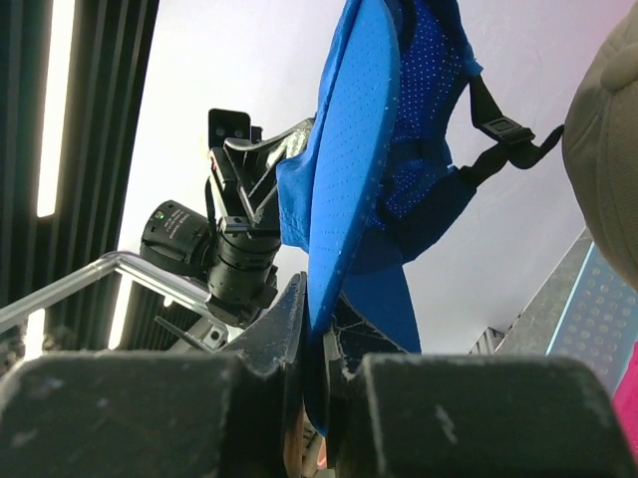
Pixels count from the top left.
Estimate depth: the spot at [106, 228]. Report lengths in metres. 2.803 metres.
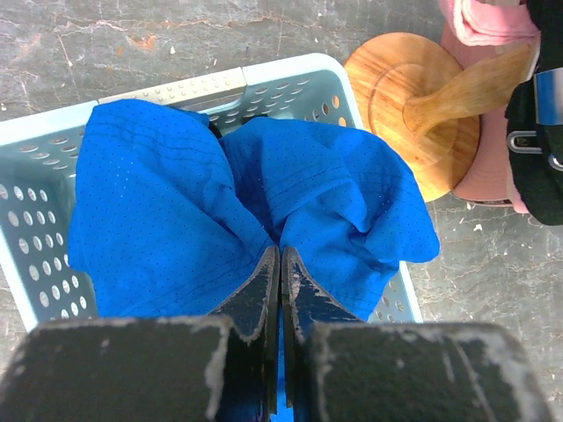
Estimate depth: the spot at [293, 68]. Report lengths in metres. 0.206 metres.
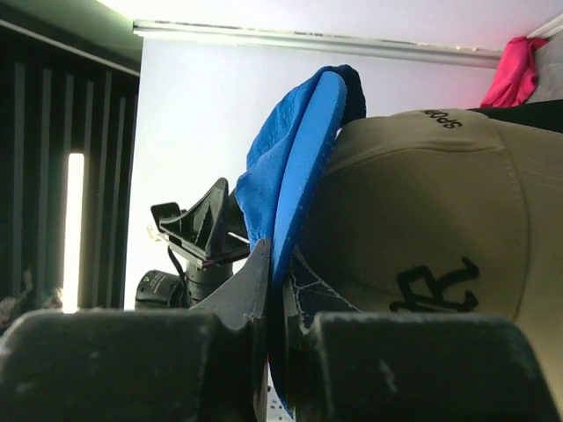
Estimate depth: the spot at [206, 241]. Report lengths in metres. 0.366 metres.
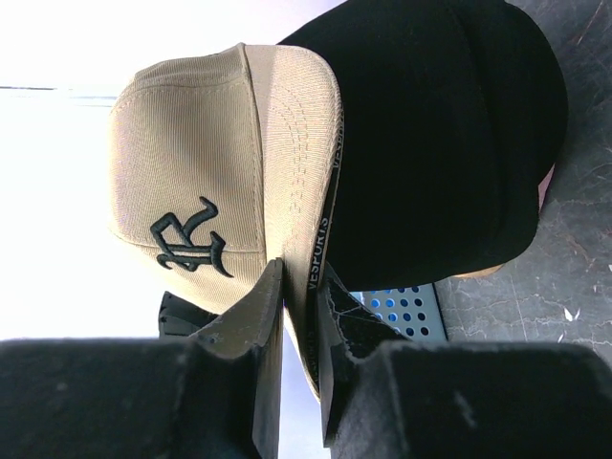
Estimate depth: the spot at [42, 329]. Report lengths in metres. 0.781 metres.
